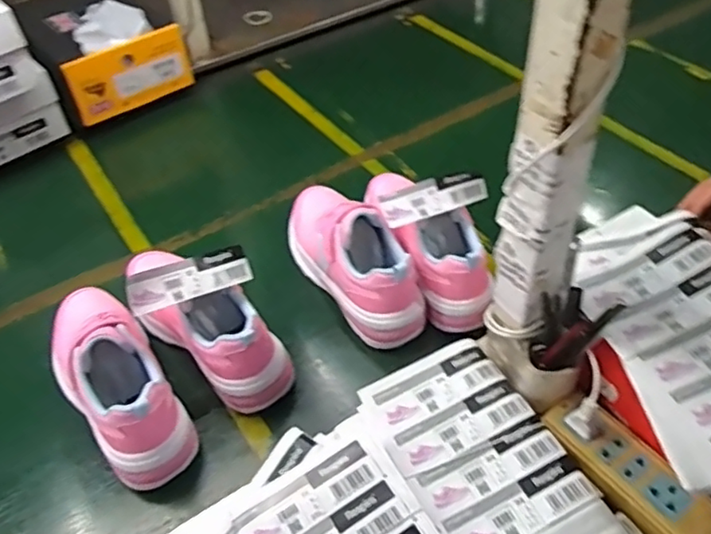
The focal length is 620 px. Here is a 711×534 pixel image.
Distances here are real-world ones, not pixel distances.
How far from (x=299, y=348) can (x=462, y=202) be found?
256mm

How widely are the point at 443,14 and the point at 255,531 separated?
1.240m

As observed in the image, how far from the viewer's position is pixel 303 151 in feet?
3.516

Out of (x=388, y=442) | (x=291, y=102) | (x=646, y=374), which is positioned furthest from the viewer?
(x=291, y=102)

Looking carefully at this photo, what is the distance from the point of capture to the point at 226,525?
0.533 m

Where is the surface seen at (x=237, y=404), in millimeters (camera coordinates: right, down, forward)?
(-123, 143, 641)

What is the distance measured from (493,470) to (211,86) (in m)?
0.843

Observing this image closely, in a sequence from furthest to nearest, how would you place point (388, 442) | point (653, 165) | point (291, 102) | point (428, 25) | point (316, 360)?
point (428, 25) > point (291, 102) > point (653, 165) > point (316, 360) > point (388, 442)

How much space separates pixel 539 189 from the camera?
0.457 metres

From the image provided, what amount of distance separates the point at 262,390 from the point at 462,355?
0.207 metres

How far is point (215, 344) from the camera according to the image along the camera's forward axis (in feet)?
1.968

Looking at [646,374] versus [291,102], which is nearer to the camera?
[646,374]

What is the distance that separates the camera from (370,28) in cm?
122.0

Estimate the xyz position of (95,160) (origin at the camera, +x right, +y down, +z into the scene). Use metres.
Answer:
(-0.418, -0.171, 0.993)

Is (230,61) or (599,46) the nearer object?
(599,46)

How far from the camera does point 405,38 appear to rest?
1199 mm

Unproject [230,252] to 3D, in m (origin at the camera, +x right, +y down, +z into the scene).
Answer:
(-0.131, -0.015, 0.644)

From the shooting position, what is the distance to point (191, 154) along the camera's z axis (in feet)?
3.571

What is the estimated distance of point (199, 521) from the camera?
544mm

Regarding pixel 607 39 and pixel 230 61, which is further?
pixel 230 61

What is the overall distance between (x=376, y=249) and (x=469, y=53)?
2.253 feet

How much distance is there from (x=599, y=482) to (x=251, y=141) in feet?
2.632

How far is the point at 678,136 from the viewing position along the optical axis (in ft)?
3.698
